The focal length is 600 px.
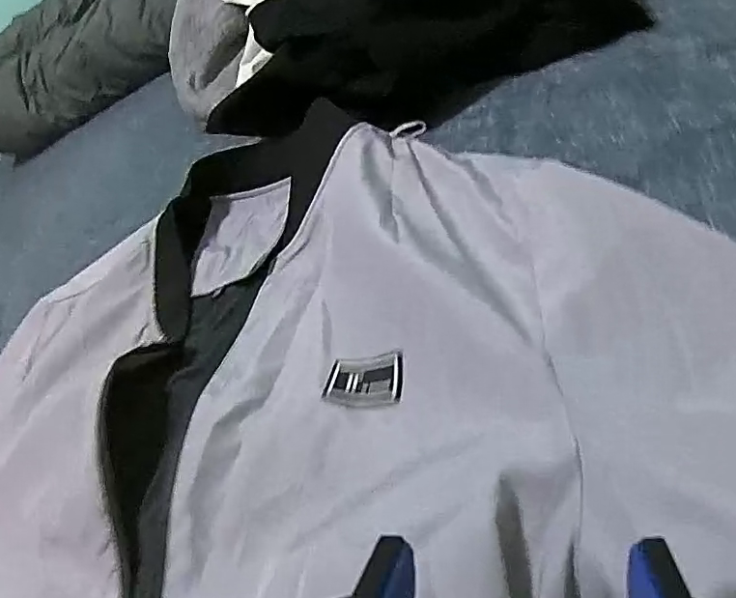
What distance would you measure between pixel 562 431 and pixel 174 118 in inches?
24.91

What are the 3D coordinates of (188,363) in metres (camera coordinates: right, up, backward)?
(-0.112, -0.036, -0.355)

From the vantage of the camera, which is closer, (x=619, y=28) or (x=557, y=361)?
(x=557, y=361)

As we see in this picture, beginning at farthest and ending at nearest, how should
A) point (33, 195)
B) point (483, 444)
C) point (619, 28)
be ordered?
point (33, 195) > point (619, 28) > point (483, 444)

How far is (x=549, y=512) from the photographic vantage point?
0.602 feet

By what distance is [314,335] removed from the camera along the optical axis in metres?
0.316

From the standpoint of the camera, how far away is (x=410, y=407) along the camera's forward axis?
0.835 feet

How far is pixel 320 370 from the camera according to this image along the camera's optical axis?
0.298 m

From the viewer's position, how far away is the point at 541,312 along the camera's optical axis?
0.806 feet

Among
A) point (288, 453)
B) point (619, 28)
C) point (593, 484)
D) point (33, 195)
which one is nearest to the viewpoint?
point (593, 484)

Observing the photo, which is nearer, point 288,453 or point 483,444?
point 483,444

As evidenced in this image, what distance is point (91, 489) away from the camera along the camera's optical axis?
0.329 m

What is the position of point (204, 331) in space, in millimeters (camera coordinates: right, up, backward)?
(-105, -18, -370)

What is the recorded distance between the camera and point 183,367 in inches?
13.96

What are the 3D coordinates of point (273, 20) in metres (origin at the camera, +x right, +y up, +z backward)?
(-0.093, 0.239, -0.472)

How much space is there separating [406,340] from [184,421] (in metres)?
0.140

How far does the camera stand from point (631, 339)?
0.219 metres

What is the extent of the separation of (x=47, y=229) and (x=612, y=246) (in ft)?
2.278

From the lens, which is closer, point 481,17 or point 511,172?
point 511,172

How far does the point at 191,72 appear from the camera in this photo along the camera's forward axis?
0.606 m

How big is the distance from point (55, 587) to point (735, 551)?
1.193 feet

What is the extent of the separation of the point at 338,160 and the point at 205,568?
238mm

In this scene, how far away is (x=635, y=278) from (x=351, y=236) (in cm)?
15.7
